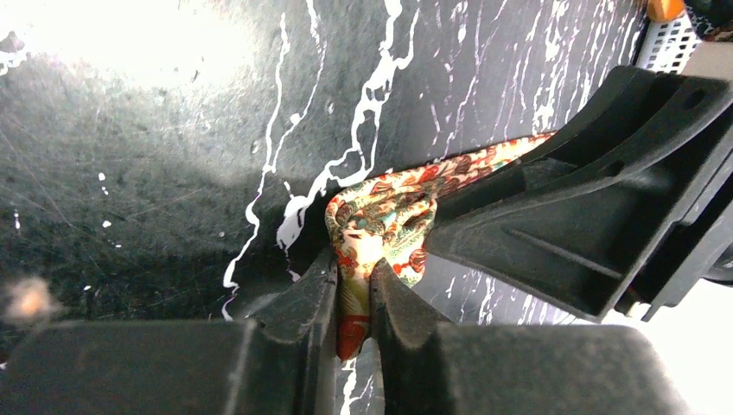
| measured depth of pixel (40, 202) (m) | 0.084 |
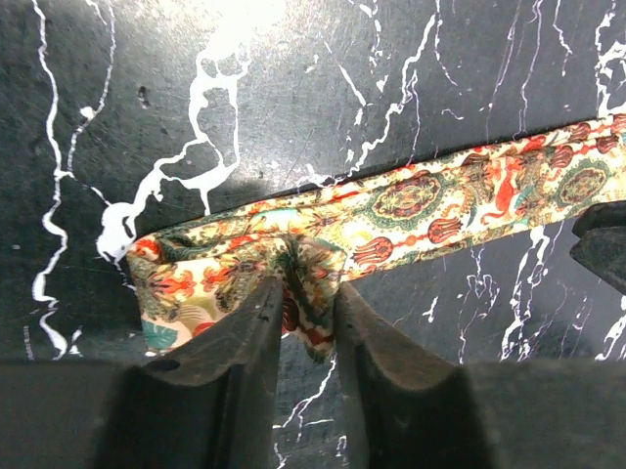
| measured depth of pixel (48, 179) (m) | 0.123 |
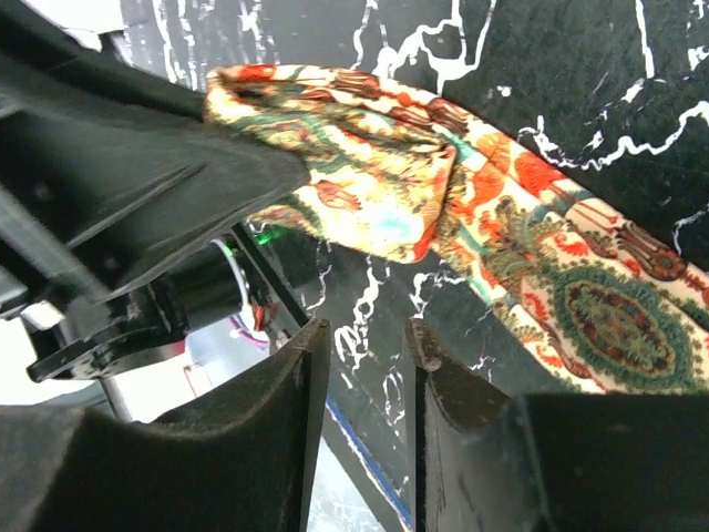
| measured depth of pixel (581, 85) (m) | 0.120 |
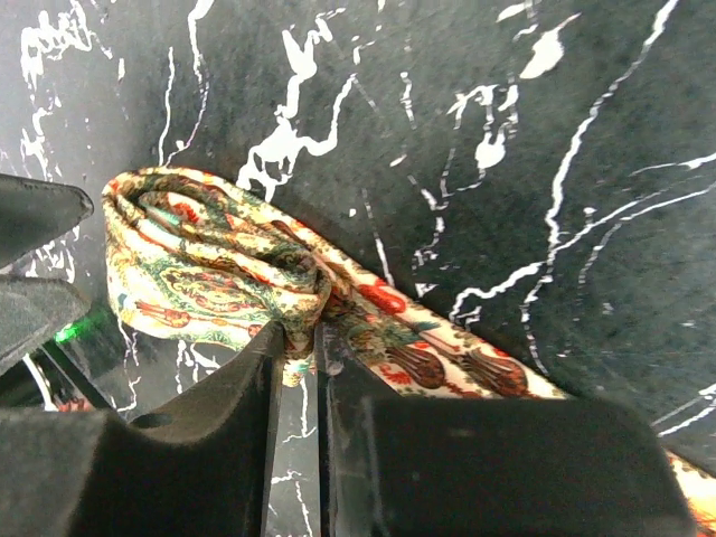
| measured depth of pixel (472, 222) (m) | 0.121 |
